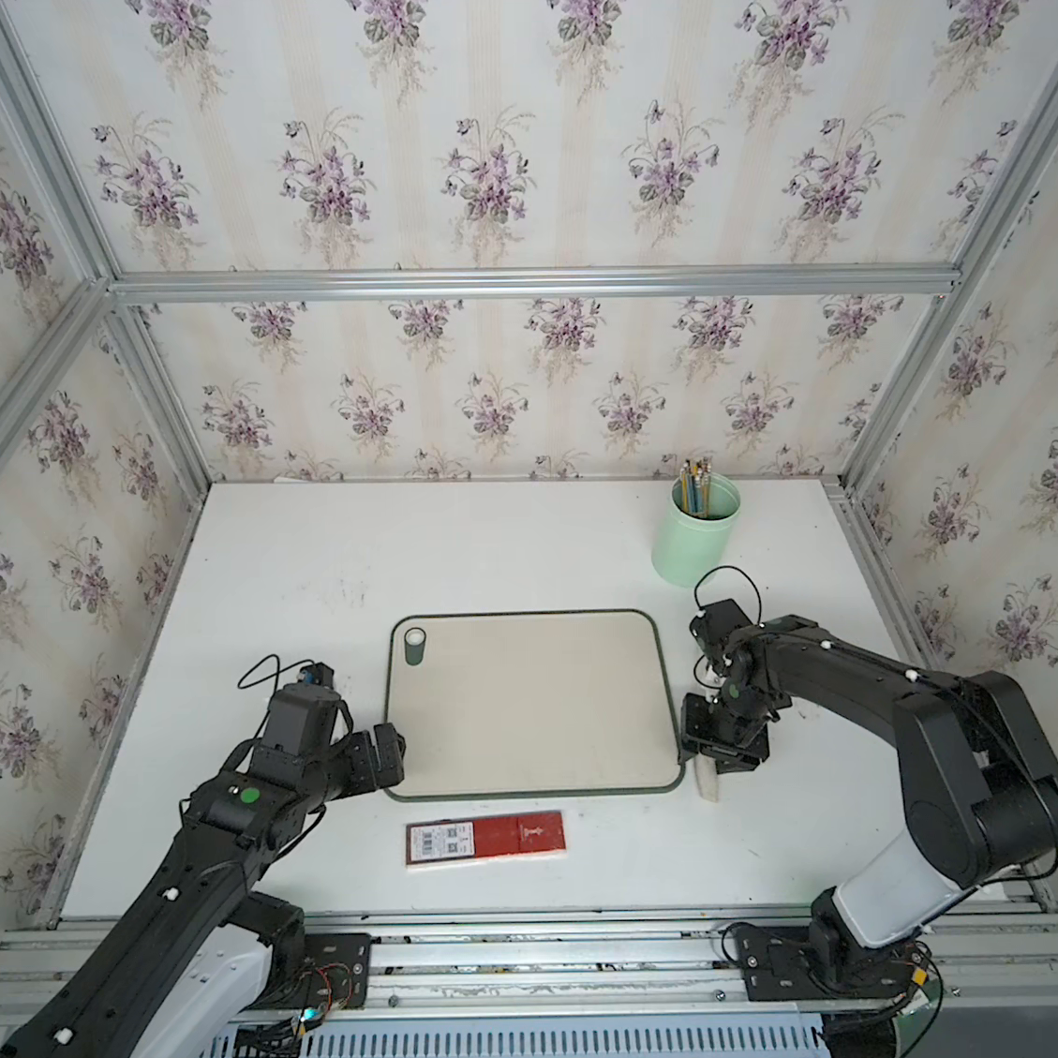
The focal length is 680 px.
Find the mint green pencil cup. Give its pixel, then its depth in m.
(696, 529), 0.988 m
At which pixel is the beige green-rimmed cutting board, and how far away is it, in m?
(520, 704), 0.945 m
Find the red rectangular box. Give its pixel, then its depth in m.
(508, 835), 0.826 m
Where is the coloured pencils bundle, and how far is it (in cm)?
(694, 477), 99.5 cm
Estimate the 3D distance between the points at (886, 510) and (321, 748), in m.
1.04
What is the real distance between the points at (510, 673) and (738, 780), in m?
0.33
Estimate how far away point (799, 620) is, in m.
0.70
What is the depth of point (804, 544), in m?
1.16
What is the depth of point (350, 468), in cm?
124.8
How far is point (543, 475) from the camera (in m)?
1.27
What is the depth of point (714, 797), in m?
0.86
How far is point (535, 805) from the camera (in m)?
0.87
